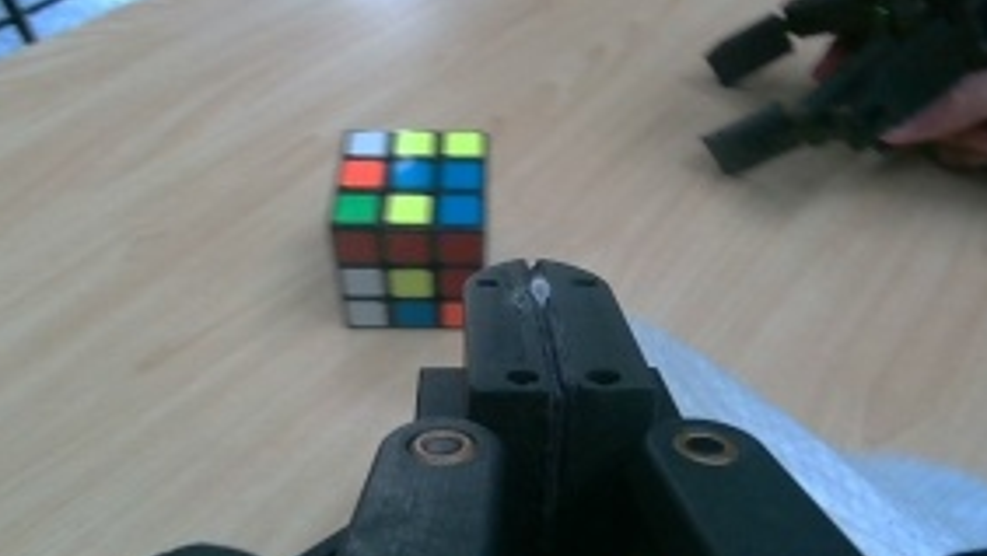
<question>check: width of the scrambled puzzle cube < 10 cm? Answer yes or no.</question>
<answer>yes</answer>
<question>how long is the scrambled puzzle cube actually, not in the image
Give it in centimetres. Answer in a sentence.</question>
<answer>Judging from the image, the scrambled puzzle cube is about 7.6 cm long.</answer>
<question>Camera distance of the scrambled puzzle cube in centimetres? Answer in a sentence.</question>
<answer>Relative to the camera, the scrambled puzzle cube sits at a depth of 27.8 cm.</answer>
